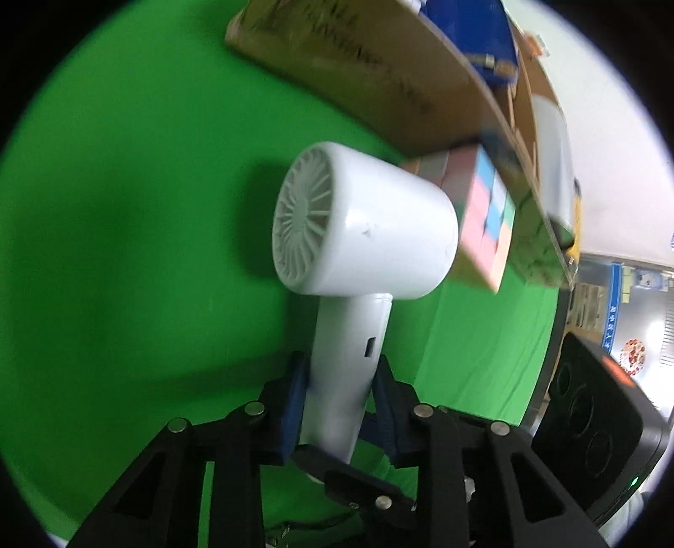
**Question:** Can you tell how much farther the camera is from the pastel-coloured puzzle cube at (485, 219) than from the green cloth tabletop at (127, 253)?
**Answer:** 30 millimetres

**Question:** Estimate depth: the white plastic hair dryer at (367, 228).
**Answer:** 68 millimetres

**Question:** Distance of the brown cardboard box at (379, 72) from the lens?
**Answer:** 74 millimetres

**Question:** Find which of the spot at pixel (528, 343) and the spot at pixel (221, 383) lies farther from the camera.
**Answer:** The spot at pixel (528, 343)

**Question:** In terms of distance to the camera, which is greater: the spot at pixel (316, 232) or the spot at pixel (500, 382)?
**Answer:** The spot at pixel (500, 382)

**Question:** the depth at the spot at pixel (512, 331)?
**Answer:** 292 millimetres

